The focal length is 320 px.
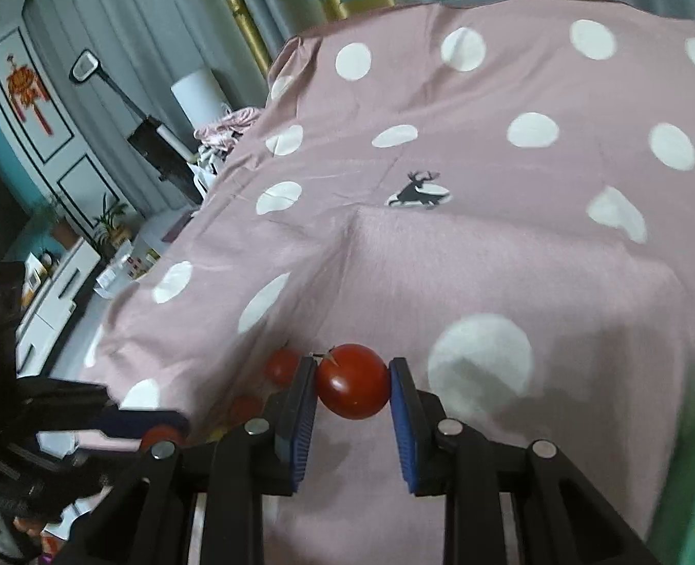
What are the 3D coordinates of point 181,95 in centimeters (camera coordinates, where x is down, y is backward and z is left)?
(-66.4, -86.2, 59.3)

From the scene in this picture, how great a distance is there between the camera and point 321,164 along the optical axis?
0.441 metres

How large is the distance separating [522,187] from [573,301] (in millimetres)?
148

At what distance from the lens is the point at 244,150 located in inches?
21.22

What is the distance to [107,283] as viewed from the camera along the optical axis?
77.1cm

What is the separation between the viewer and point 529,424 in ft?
0.476

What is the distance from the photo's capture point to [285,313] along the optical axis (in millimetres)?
241

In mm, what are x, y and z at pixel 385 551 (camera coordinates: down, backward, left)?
(149, -126, -20)

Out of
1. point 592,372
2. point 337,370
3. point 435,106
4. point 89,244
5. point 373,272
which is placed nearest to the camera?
point 337,370

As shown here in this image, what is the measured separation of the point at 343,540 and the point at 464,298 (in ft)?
0.596

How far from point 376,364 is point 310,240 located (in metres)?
0.213

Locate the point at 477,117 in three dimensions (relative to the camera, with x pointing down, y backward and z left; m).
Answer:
(-0.233, -0.372, -0.181)

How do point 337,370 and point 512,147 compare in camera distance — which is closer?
point 337,370

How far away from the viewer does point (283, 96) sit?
0.499 metres

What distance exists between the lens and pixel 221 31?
82.6cm

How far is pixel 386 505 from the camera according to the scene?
0.146 meters

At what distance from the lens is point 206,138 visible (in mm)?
626

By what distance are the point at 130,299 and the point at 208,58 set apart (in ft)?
3.408

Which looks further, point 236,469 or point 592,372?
point 592,372

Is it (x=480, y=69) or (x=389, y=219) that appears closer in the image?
(x=389, y=219)

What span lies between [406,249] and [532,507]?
0.218 metres

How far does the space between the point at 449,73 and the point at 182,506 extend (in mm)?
519

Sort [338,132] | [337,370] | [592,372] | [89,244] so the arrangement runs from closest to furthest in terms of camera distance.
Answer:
1. [337,370]
2. [592,372]
3. [338,132]
4. [89,244]
